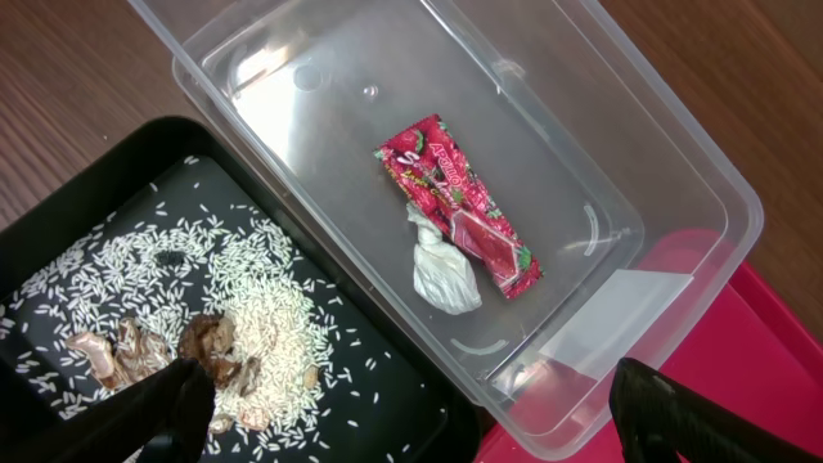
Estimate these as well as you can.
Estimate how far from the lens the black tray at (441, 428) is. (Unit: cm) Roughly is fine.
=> Its depth is about 28 centimetres.
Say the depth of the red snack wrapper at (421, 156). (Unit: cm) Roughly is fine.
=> Roughly 28 centimetres from the viewpoint.
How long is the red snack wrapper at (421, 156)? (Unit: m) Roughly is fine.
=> Estimated 0.13 metres.
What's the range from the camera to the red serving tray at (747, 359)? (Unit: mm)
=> Around 325 millimetres.
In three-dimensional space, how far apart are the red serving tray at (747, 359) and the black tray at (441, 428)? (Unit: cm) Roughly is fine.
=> 25 centimetres or so.
